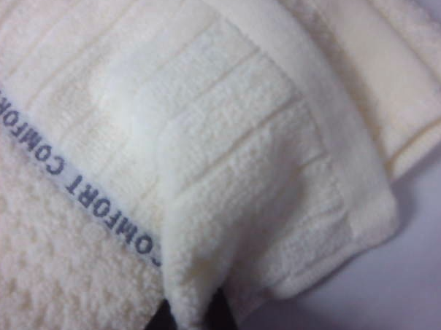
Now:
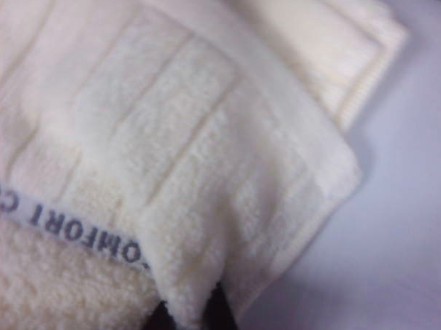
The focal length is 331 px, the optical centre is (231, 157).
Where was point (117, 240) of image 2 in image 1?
moved
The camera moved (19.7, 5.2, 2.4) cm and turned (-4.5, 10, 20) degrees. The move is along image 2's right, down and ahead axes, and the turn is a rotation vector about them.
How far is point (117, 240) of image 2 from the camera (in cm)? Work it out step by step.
Same point in image 1: it moved, so can't triangulate
Estimated depth ≈ 10.1 cm
